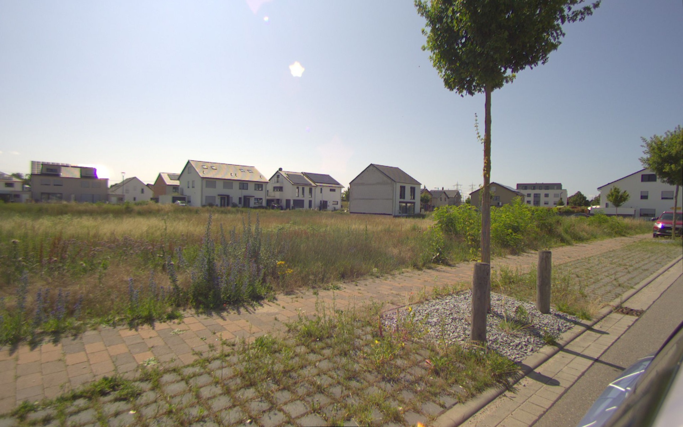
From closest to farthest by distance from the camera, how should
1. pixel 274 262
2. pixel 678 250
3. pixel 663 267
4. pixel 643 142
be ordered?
pixel 274 262 → pixel 663 267 → pixel 678 250 → pixel 643 142

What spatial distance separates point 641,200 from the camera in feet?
196

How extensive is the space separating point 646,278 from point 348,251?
676 centimetres

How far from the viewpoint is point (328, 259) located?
22.9 ft

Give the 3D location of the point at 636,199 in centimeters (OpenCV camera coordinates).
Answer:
(5103, -160, 6014)

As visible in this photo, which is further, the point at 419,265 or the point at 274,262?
the point at 419,265

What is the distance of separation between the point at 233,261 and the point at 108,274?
1.87 meters

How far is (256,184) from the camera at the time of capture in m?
73.9

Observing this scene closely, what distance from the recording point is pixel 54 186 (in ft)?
258

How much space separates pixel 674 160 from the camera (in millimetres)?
17935

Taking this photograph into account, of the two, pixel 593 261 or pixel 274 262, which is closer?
pixel 274 262

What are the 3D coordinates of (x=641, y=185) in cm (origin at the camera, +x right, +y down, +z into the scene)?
(5152, -391, 5971)

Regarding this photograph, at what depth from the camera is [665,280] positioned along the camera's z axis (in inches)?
305

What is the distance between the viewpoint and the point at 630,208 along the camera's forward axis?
5841cm

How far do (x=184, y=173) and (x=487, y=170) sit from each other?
76178 millimetres

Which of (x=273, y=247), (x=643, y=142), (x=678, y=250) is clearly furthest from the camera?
(x=643, y=142)

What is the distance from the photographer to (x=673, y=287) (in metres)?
7.09

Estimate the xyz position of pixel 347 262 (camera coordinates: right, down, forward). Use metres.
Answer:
(0.20, 0.99, 6.94)

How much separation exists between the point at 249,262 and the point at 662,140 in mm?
22148

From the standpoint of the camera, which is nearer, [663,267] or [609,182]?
[663,267]

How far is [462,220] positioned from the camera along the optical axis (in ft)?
43.0

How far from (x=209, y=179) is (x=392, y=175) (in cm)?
3447

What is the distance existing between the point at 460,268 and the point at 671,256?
9.19 meters
